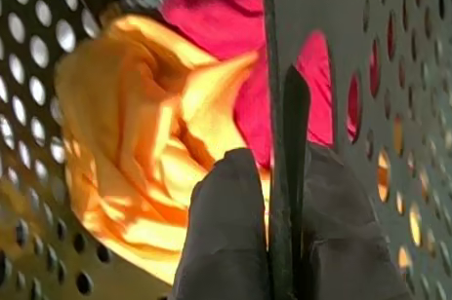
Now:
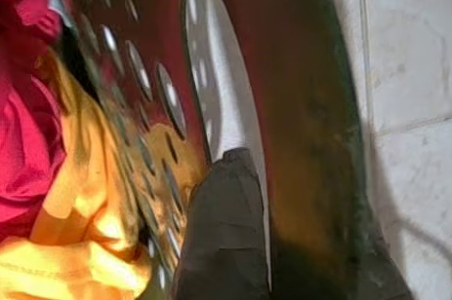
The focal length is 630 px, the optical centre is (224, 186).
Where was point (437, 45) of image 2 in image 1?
out of view
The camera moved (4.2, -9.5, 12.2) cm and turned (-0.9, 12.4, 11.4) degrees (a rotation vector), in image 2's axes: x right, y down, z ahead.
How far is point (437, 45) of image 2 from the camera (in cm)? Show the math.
In image 1: out of view, so can't triangulate
Depth ≈ 45.9 cm
